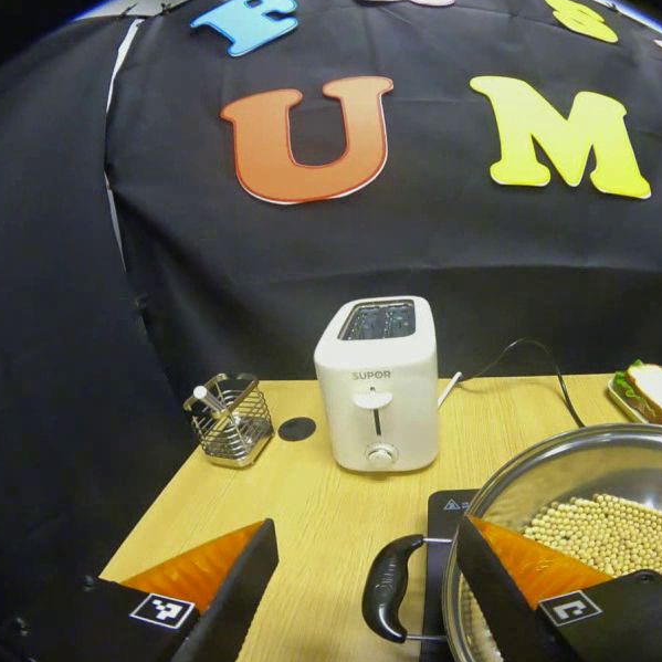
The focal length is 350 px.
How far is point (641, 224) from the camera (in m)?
0.46
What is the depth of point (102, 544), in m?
0.43
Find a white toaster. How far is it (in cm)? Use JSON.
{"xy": [372, 356], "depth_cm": 31.0}
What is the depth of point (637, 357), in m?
0.58
